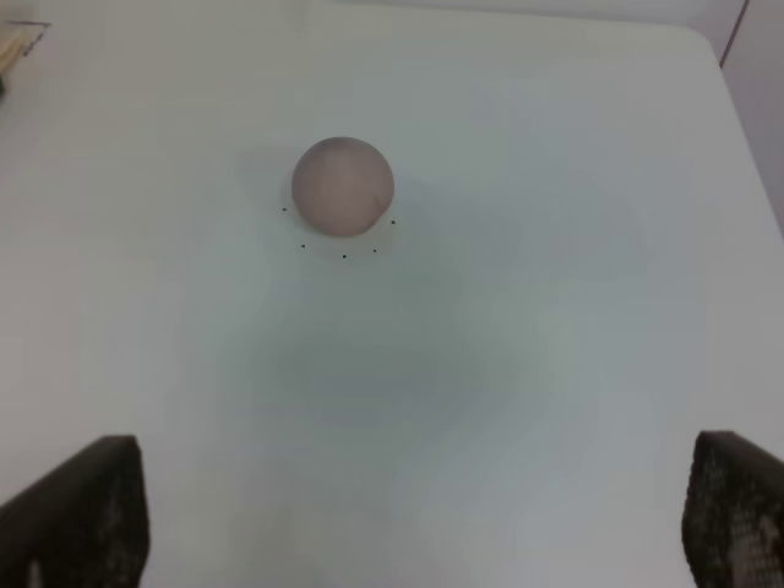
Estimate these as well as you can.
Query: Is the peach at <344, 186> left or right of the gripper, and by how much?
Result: 2.3 cm to the left
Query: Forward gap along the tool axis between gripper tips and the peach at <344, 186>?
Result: Approximately 36.2 cm
